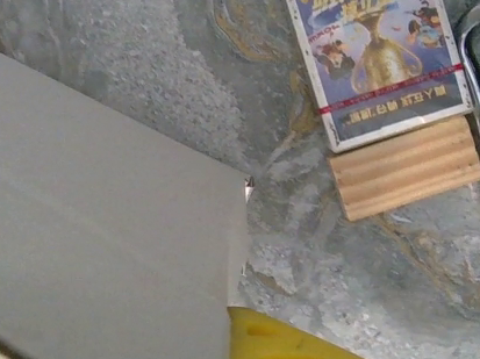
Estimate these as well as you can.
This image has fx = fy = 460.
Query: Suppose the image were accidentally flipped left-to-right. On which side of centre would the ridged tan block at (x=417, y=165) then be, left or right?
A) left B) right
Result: A)
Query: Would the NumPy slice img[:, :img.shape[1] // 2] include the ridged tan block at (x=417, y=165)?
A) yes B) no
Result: B)
